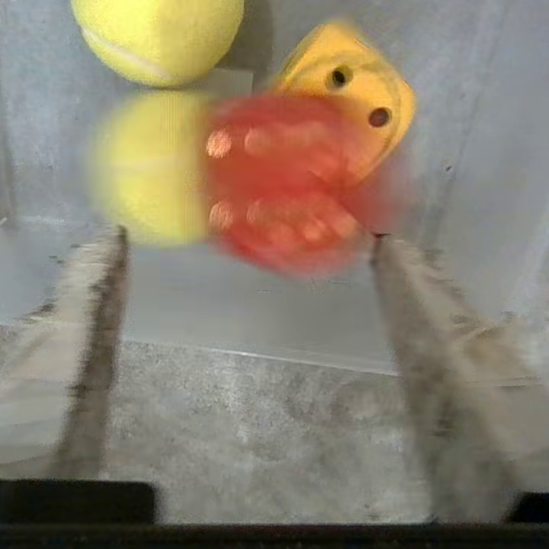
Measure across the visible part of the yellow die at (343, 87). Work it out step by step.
Real size: about 5.3 cm
Opposite edges: (297, 45), (399, 140)
Apparent size = sqrt((399 - 297)^2 + (140 - 45)^2) = 139 px
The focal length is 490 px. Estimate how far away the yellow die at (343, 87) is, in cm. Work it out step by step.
Distance from the camera = focal length * real size / apparent size = 490 * 5.3 / 139 = 18.7 cm
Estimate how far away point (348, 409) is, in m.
0.31
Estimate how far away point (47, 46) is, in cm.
23.4
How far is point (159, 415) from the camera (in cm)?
33.9
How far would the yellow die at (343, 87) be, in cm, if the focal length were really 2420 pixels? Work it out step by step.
Distance from the camera = focal length * real size / apparent size = 2420 * 5.3 / 139 = 92.3 cm
